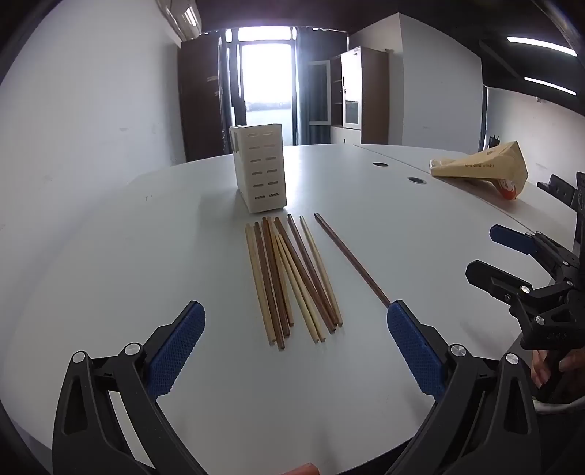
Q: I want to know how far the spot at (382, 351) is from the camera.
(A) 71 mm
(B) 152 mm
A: B
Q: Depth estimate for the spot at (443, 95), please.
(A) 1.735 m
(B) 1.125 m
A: A
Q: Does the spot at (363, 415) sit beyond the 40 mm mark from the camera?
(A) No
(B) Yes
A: B
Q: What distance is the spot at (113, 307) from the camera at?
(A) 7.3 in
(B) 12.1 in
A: A
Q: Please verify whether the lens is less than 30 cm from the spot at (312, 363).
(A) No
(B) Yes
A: B
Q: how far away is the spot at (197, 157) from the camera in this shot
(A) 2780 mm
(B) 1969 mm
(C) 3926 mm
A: B
